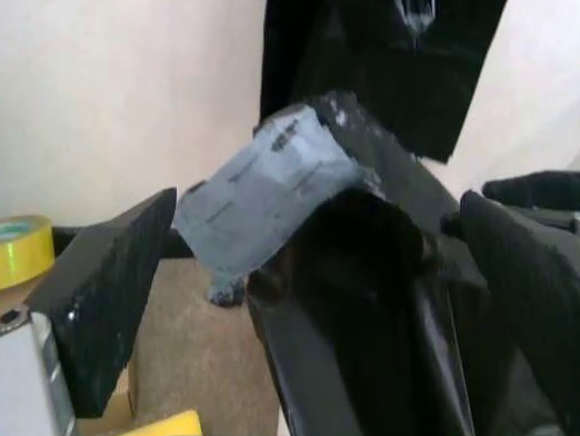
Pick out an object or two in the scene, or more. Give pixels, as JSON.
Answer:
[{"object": "bag", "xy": [368, 266]}]

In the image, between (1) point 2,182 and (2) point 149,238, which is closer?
(2) point 149,238

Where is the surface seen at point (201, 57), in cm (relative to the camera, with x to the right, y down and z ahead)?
(-11.8, -16.2, 47.8)

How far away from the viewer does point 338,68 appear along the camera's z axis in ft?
1.36

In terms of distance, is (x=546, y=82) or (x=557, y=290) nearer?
(x=557, y=290)

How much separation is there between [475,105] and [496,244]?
55.6 centimetres

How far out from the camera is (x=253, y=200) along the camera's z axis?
23.5 centimetres

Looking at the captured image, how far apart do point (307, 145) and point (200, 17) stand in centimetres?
30.0

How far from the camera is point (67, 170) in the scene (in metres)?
0.53

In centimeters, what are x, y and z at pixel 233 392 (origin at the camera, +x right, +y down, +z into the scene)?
(-7.9, 18.6, 51.9)

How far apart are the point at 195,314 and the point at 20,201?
0.29m

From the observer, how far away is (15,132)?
48.6 cm

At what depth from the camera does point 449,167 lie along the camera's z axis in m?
0.64

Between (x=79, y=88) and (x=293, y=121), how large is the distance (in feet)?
1.24

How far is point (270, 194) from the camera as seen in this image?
233 mm

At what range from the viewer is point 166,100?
0.50m

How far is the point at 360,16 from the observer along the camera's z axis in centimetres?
37.2

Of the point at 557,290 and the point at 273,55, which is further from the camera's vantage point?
the point at 273,55
